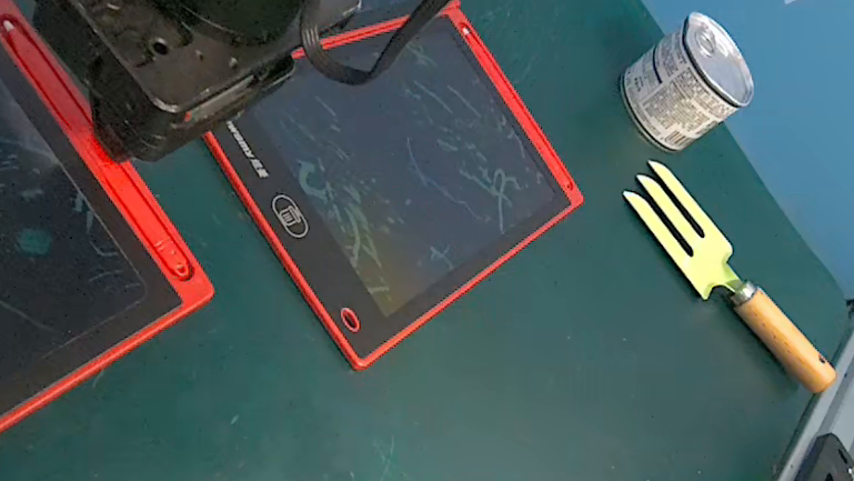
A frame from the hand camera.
I'd like to know the width of the can.
Around 0.088m
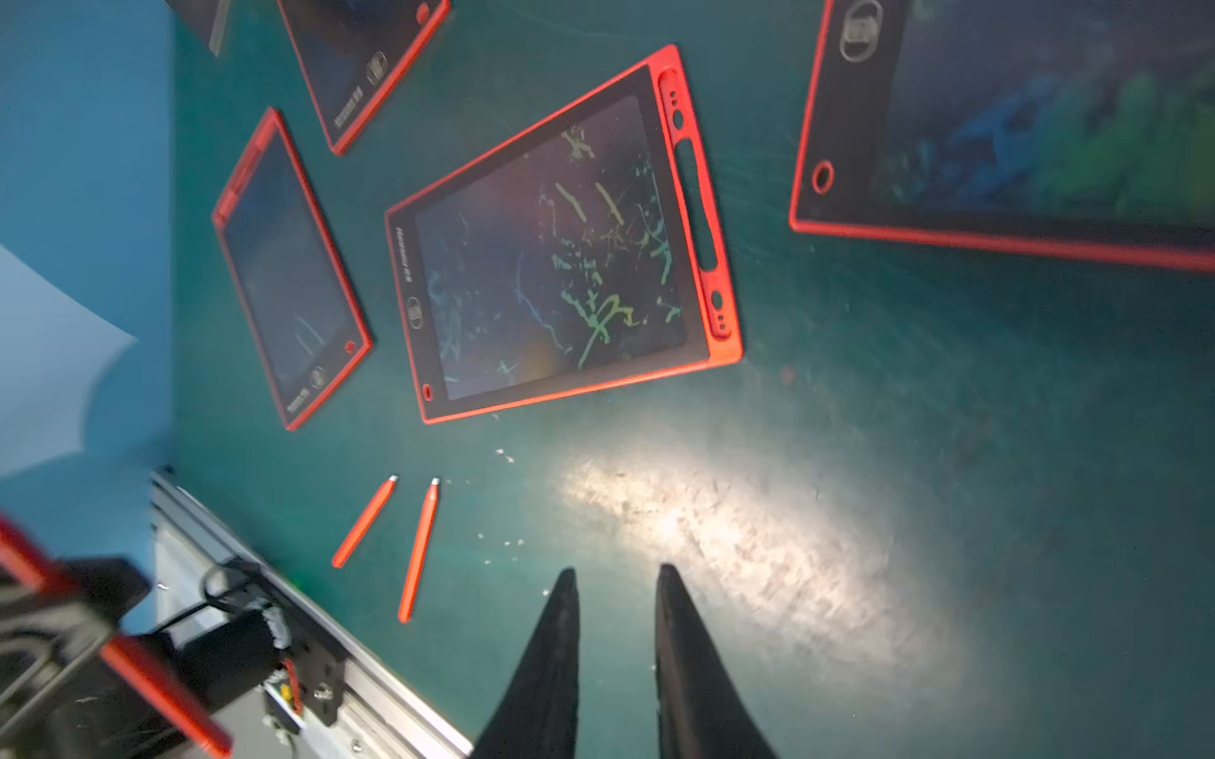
I'd like to know the width of the red-framed tablet at (559, 293).
Around 0.145m
